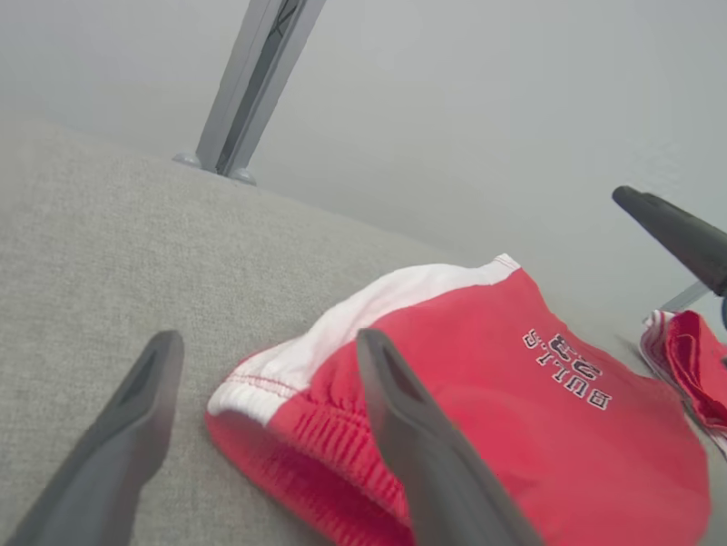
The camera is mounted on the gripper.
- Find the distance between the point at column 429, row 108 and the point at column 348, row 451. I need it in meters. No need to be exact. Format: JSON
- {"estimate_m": 0.58}
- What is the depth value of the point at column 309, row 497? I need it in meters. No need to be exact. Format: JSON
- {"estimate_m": 0.12}
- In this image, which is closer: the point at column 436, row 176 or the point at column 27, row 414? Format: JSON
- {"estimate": "point at column 27, row 414"}
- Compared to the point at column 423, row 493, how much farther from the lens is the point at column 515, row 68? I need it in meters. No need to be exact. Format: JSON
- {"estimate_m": 0.55}
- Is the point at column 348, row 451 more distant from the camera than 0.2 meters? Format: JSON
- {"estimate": false}
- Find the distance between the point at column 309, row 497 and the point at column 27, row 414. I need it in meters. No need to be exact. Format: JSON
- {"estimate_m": 0.08}
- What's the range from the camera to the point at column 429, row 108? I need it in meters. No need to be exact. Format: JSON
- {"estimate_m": 0.62}
